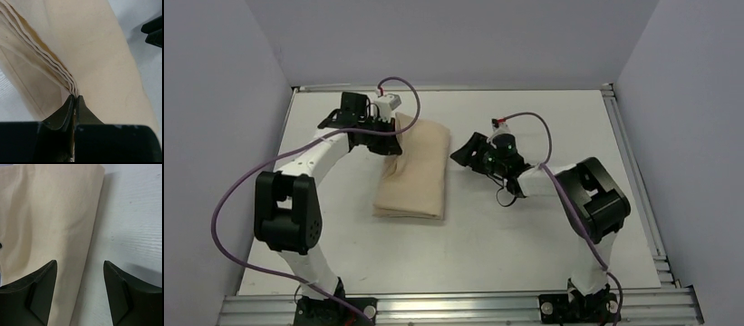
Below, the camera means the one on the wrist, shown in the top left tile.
Prompt: Find which of the surface at (x=60, y=21) and the surface at (x=106, y=114) lies farther from the camera.
Response: the surface at (x=106, y=114)

Prompt: What distance is the wrap located at (x=106, y=50) from the camera at?
Response: about 242mm

Prompt: the depth at the surface at (x=128, y=29)?
Response: about 275mm

Prompt: In this image, which is closer: the surface at (x=146, y=15) or the surface at (x=69, y=54)?
Response: the surface at (x=69, y=54)

